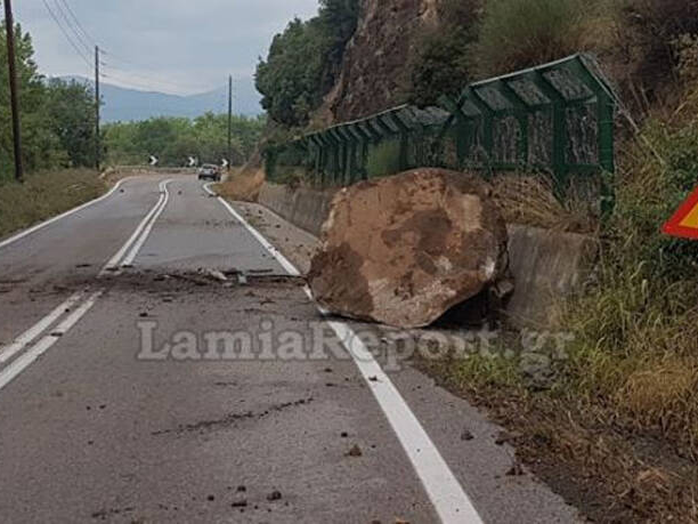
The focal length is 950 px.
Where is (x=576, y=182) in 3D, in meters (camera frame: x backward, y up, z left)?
(-9.55, 0.81, -2.30)

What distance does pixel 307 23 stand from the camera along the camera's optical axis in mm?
63536

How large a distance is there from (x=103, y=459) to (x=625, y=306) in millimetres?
4084

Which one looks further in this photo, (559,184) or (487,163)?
(487,163)

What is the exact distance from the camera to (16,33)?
64.9 meters

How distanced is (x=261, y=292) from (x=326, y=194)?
36.2 feet

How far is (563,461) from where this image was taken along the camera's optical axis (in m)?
5.17

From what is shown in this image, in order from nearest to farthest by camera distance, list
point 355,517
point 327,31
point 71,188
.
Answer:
point 355,517
point 71,188
point 327,31

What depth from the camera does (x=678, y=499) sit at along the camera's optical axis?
4485 mm

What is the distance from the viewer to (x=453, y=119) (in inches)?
550

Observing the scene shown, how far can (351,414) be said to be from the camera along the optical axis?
20.5 feet

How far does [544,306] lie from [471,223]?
1.42 meters

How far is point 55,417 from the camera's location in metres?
6.19

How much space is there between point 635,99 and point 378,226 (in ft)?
12.0

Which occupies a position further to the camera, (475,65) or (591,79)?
(475,65)

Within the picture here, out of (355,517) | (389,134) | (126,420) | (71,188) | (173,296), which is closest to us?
(355,517)

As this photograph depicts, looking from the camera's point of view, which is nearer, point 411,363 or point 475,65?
point 411,363

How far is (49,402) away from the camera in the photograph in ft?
21.6

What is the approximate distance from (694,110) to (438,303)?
10.3ft

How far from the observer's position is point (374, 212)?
34.9 feet

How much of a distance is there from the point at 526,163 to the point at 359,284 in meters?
2.54

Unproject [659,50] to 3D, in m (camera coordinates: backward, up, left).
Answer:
(-11.64, 2.60, -3.83)

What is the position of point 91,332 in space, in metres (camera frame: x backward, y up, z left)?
(-9.39, -0.70, 2.53)
